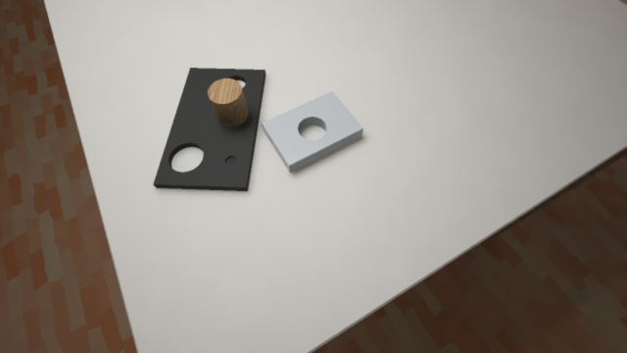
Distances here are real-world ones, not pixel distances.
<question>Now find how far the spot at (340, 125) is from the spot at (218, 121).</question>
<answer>6 inches</answer>
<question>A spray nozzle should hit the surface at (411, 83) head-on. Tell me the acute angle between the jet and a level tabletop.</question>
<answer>90°</answer>
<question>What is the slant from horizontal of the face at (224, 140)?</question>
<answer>0°</answer>
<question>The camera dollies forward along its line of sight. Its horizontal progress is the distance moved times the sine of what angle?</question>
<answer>29°</answer>
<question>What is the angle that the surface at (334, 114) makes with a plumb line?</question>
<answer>90°</answer>
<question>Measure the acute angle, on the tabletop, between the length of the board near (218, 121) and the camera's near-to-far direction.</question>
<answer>3°</answer>
